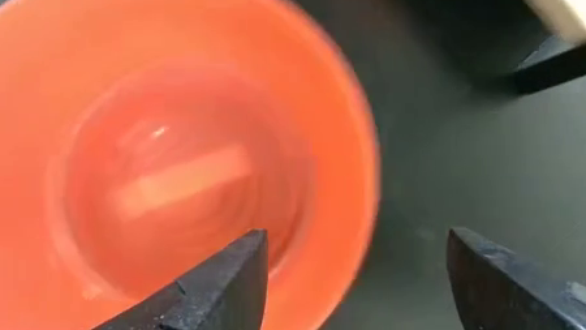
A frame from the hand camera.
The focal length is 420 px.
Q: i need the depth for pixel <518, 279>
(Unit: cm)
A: 7 cm
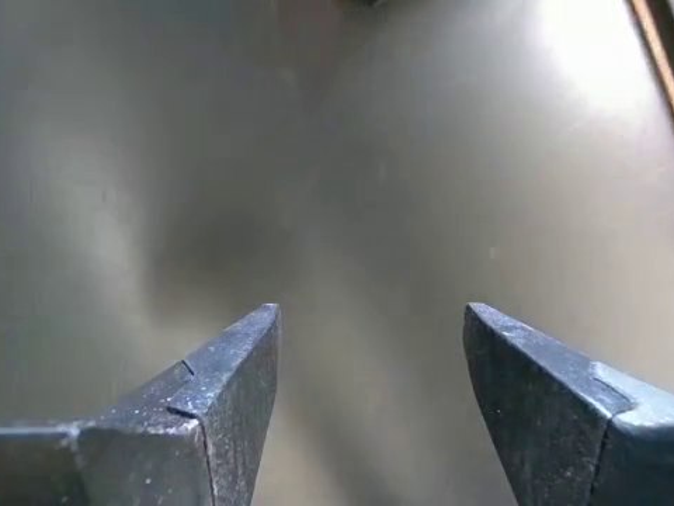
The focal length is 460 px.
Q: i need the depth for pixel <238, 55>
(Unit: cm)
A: 26 cm
